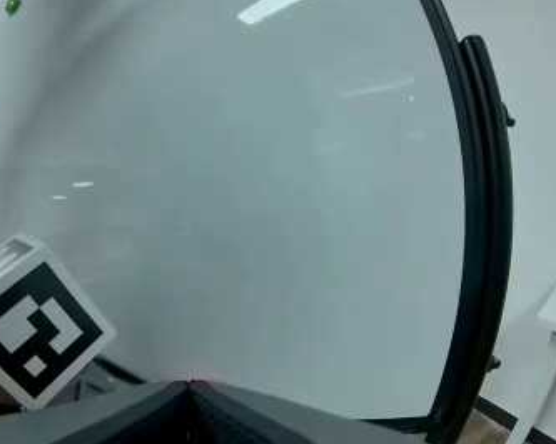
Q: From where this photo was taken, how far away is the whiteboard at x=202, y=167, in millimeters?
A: 191 millimeters
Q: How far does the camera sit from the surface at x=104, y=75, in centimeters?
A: 18.4 centimeters
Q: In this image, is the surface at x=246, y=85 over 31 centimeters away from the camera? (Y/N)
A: N
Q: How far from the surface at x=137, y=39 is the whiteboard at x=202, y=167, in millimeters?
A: 141 millimeters
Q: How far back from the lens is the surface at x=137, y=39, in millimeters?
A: 182 millimeters
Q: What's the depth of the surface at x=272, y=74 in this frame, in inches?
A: 7.3 inches
